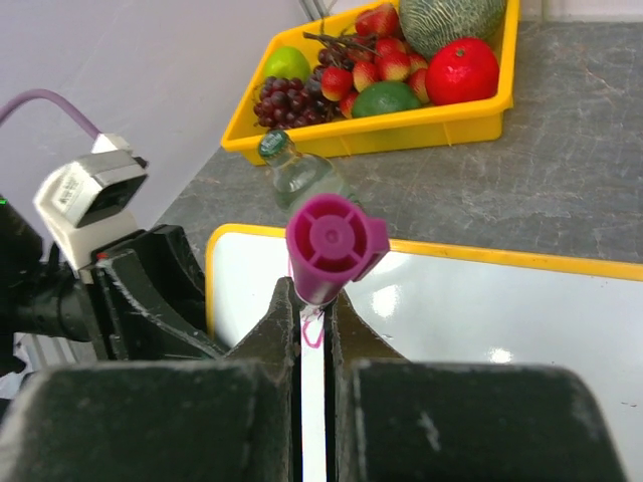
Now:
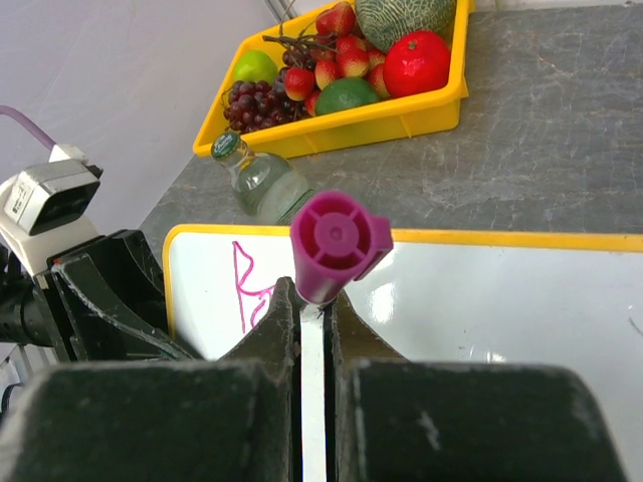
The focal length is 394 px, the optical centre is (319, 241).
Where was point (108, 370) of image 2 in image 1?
on the gripper
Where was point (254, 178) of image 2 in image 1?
[298, 179]
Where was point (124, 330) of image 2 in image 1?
[167, 331]
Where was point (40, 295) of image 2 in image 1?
[82, 290]
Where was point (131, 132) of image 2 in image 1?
[155, 121]
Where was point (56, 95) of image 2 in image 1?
[85, 81]
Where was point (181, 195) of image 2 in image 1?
[204, 189]
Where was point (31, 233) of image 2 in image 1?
[78, 225]
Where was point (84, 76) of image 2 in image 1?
[114, 63]
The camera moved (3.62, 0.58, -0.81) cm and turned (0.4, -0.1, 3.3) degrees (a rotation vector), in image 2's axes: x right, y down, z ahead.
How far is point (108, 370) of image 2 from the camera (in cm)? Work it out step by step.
In image 1: it moves with the camera, so can't triangulate
Estimated depth ~ 3.5 cm
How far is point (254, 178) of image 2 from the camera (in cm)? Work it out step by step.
In image 1: (298, 179)
Lens distortion: small
With the camera's turn undone = (298, 179) rotated by (-0.4, 0.1, -3.3) degrees = (295, 183)
Parallax in x = 295 - 254 = 41 px
Pixels from centre = 295 - 319 = -24 px
Depth = (focal length * move right - pixels from centre * move ahead) / parallax = (394 * 3.62 - (-24) * (-0.81)) / 41 = (1426.28 - 19.44) / 41 = 1406.84 / 41 = 34.3 cm
